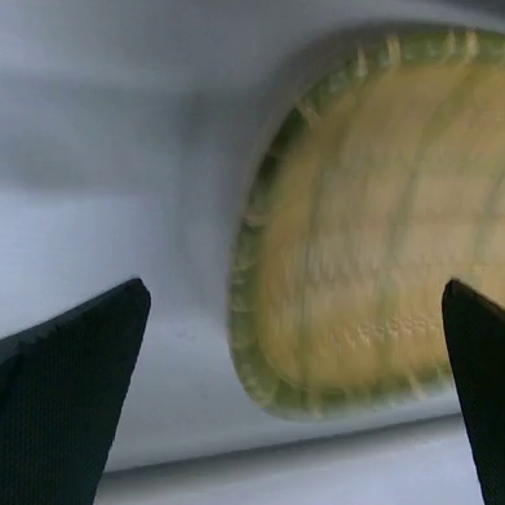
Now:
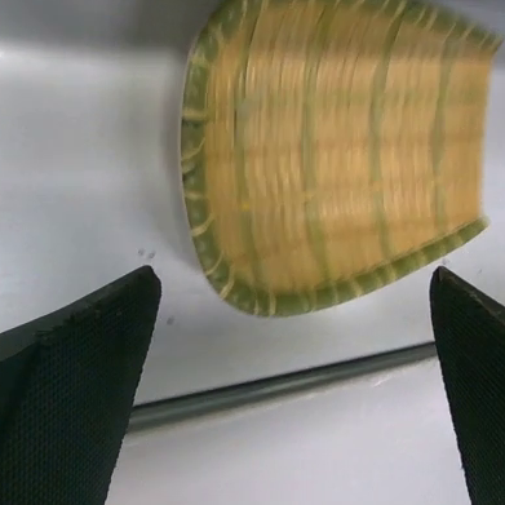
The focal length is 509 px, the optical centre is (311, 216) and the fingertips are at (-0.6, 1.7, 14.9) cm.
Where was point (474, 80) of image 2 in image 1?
out of view
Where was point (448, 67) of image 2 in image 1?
out of view
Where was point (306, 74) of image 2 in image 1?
[426, 141]
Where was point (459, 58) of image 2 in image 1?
out of view
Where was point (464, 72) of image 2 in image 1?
out of view
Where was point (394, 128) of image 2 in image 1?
out of view
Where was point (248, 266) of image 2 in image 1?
[294, 360]
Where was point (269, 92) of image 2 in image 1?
[371, 160]
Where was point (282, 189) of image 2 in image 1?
[356, 265]
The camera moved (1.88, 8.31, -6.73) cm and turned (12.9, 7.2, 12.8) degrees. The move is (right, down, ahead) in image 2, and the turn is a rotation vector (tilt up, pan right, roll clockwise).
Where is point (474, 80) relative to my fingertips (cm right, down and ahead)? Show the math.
In image 1: out of view, so can't triangulate
Depth by eye ~ 31.7 cm
Right of the camera = (x - centre x) * depth / focal length = (474 - 311) * 31.7 / 509 = 10.2 cm
Down from the camera = (y - centre y) * depth / focal length = (80 - 216) * 31.7 / 509 = -8.5 cm
From the fingertips = (right, down, depth) - fingertips = (10.2, -8.5, 31.7) - (-0.6, 1.7, 14.9) = (10.8, -10.2, 16.8) cm
Between the fingers? no
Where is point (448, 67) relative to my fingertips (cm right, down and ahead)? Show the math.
In image 1: out of view, so can't triangulate
Depth by eye ~ 30.3 cm
Right of the camera = (x - centre x) * depth / focal length = (448 - 311) * 30.3 / 509 = 8.2 cm
Down from the camera = (y - centre y) * depth / focal length = (67 - 216) * 30.3 / 509 = -8.9 cm
From the fingertips = (right, down, depth) - fingertips = (8.2, -8.9, 30.3) - (-0.6, 1.7, 14.9) = (8.8, -10.6, 15.4) cm
Between the fingers? no
